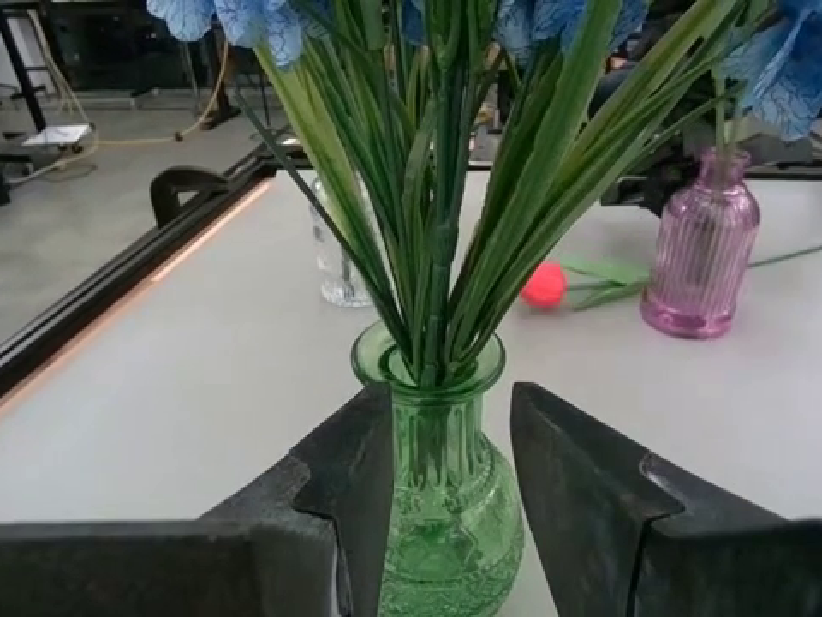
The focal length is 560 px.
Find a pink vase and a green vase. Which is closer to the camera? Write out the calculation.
Pink vase: at (713, 213), depth ~ 37.3 cm
Green vase: at (458, 530), depth ~ 19.2 cm
Depths: 19.2 < 37.3
Closer to the camera: green vase
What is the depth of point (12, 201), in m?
3.255
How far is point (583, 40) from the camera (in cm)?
11.2
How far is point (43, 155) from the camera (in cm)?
356.2
